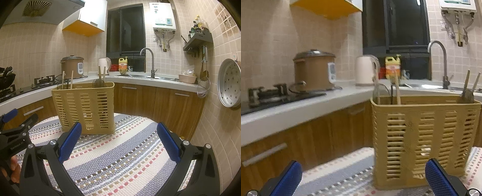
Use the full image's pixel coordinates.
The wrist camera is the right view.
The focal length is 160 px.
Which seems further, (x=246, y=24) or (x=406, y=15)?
(x=406, y=15)

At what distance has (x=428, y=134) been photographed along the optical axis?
0.21 meters

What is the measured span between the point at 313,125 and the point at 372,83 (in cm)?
77.8

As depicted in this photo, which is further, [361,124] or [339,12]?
[339,12]

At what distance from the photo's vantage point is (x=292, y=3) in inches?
37.29

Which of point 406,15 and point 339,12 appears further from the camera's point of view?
point 406,15

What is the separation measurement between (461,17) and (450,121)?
1.38 metres

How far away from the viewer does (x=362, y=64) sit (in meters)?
1.18

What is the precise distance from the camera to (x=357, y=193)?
8.71 inches

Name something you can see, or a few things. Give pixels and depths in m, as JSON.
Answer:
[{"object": "tan slotted utensil basket", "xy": [424, 138], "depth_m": 0.209}, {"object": "gas hob", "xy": [268, 95], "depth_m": 0.591}]

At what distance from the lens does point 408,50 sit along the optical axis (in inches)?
56.81

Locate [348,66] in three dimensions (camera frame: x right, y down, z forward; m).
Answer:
(-0.121, -0.287, 1.410)

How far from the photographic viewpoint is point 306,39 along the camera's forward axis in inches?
45.79

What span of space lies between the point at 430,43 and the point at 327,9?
34.81 inches

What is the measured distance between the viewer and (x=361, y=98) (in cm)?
74.5

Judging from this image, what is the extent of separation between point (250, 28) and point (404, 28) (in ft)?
4.46

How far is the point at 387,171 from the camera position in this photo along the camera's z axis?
22.4cm

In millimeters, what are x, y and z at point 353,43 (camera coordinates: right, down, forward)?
(-82, -529, 1447)
